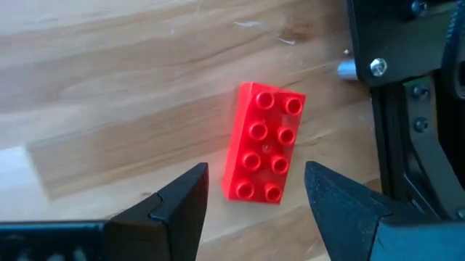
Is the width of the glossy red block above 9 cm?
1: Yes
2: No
2

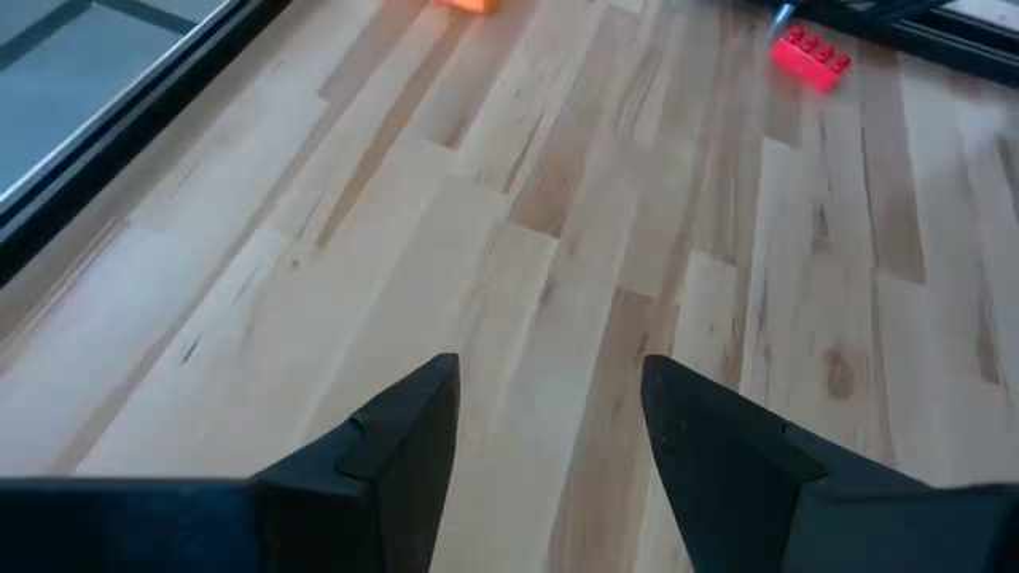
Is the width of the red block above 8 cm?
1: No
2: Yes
1

